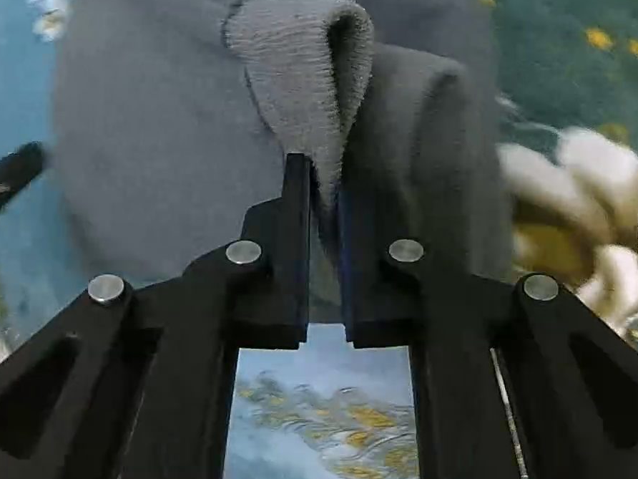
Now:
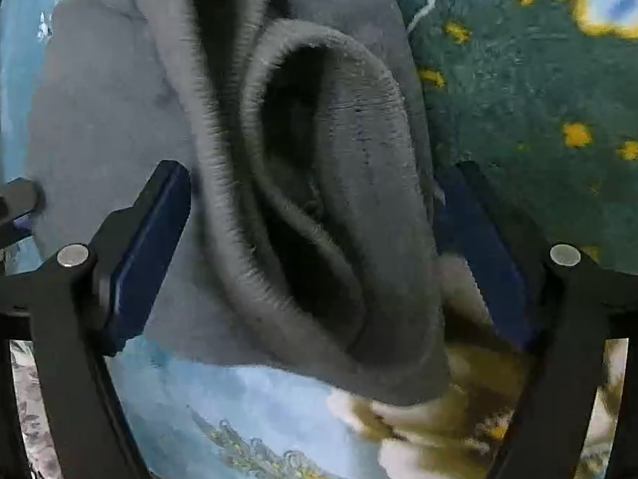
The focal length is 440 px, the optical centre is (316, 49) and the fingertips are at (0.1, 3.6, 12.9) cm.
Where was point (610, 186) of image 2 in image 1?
[624, 75]
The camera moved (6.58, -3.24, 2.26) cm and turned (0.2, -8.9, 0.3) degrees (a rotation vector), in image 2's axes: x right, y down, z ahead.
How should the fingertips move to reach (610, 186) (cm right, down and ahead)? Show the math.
Same point in image 1: (624, 75)
Lens distortion: too large to triangulate
Depth by eye ≈ 11.4 cm
Right of the camera ≈ 9.5 cm
Down from the camera ≈ 4.4 cm
Offset = (right, down, depth) − fingertips = (9.5, 4.4, 11.4) − (0.1, 3.6, 12.9) = (9.4, 0.8, -1.5) cm
Between the fingers? no
